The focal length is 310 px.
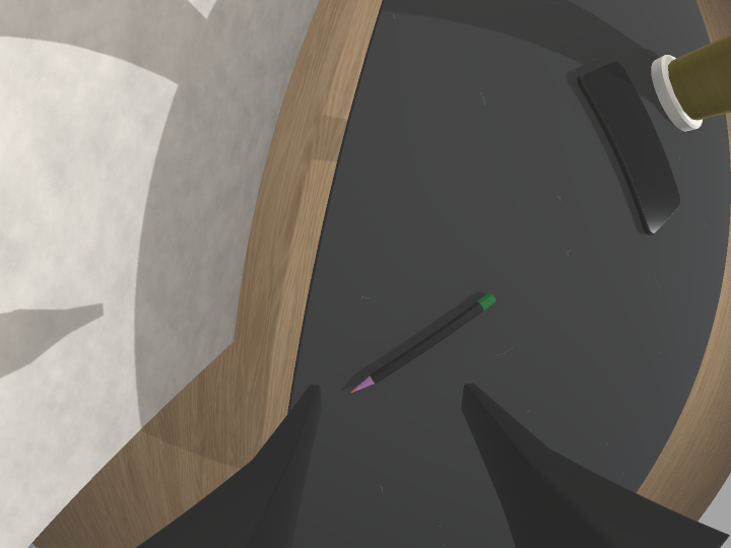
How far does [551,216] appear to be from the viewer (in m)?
0.205

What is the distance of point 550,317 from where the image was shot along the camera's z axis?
0.706ft

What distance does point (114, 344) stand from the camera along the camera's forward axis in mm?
308

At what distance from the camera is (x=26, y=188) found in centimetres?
14.3

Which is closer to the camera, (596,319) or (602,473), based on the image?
(596,319)

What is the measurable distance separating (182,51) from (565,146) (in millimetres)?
449

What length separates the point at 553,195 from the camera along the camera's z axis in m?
0.203

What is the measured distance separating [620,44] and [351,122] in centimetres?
30.5

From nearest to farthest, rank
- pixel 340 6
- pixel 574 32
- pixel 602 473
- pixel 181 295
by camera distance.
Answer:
pixel 574 32, pixel 602 473, pixel 181 295, pixel 340 6

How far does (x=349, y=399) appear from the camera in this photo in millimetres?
218

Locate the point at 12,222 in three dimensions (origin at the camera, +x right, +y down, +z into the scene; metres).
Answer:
(-0.286, -0.042, 0.135)

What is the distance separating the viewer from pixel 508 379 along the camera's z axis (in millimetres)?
221

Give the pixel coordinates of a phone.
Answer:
(633,142)

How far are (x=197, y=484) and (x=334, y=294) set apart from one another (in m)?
1.232

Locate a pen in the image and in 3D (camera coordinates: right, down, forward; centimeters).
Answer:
(427, 342), at (4.2, 4.6, 20.7)

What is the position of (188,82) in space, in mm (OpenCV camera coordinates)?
(-247, -267, 333)

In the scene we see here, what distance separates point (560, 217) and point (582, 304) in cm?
7.5

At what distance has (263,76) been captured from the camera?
1.872 ft

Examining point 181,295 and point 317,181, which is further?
point 317,181
